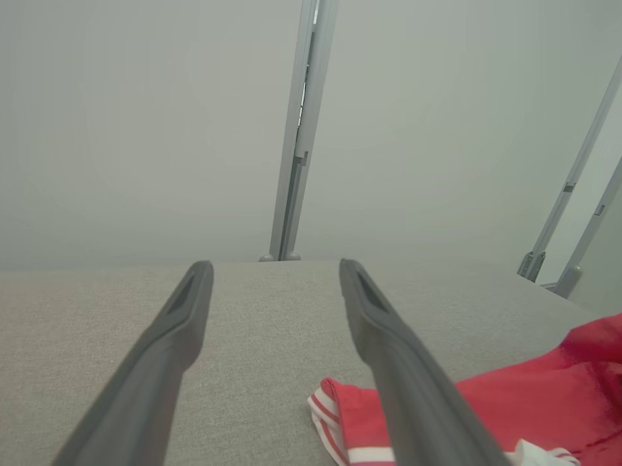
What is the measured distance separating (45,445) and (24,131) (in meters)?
0.554

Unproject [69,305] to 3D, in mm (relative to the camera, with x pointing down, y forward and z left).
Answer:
(75, 302, 250)

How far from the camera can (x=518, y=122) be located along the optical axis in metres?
0.952

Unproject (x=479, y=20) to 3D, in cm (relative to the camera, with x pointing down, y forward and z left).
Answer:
(-49.6, 77.8, -39.0)

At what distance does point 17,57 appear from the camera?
0.458 meters

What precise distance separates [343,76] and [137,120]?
0.435m

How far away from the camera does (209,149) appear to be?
2.114 feet

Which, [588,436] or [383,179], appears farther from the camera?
[383,179]

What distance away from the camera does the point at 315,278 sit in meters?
0.448

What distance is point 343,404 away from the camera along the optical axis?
0.210 meters

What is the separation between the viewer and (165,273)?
40.4 centimetres

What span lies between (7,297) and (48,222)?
1.095 feet

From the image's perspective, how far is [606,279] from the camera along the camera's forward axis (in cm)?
103.8

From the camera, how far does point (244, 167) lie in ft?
2.262

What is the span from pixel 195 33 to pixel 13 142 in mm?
370

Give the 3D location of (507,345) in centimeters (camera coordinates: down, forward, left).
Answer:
(12.8, 37.0, -22.2)

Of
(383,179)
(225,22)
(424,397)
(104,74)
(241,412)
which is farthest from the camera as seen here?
(383,179)

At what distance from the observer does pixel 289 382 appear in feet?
0.844

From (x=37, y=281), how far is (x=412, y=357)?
439 millimetres

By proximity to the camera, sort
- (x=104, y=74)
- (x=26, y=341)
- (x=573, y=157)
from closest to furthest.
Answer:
1. (x=26, y=341)
2. (x=104, y=74)
3. (x=573, y=157)

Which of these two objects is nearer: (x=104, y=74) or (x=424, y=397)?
(x=424, y=397)

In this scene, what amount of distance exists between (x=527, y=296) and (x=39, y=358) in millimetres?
630

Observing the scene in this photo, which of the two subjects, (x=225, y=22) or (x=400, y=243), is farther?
(x=400, y=243)
